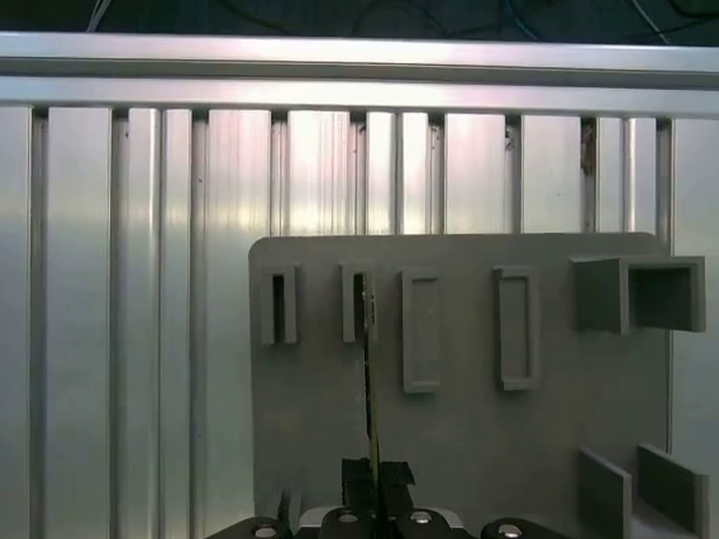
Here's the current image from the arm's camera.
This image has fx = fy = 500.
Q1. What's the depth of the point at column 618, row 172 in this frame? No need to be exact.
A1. 27 cm

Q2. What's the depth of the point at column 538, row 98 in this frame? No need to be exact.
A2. 26 cm

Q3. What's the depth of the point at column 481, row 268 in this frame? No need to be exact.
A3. 25 cm

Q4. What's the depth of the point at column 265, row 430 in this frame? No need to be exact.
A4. 24 cm

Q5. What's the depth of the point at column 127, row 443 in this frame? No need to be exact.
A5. 24 cm

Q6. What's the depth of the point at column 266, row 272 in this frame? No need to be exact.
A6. 22 cm

